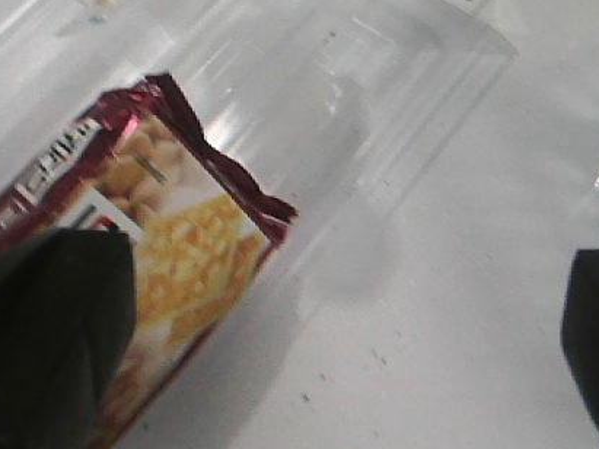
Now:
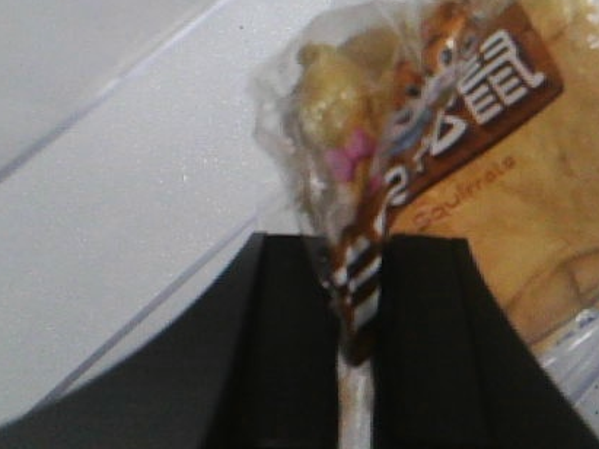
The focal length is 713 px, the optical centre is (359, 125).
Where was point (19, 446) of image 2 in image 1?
on the gripper
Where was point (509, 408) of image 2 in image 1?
on the gripper
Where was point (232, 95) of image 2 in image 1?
out of view
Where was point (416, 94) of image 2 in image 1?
out of view
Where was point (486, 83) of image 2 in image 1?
out of view
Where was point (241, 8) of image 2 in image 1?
out of view
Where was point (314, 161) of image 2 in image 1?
out of view
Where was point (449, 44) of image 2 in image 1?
out of view
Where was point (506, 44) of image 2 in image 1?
out of view
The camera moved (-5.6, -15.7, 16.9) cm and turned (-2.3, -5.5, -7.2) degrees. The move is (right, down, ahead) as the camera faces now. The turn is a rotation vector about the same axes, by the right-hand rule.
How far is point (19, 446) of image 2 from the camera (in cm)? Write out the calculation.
In image 1: it moves with the camera, so can't triangulate
Depth by eye ≈ 6.5 cm
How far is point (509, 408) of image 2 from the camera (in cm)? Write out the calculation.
In image 1: it moves with the camera, so can't triangulate
Depth by eye ≈ 7.7 cm
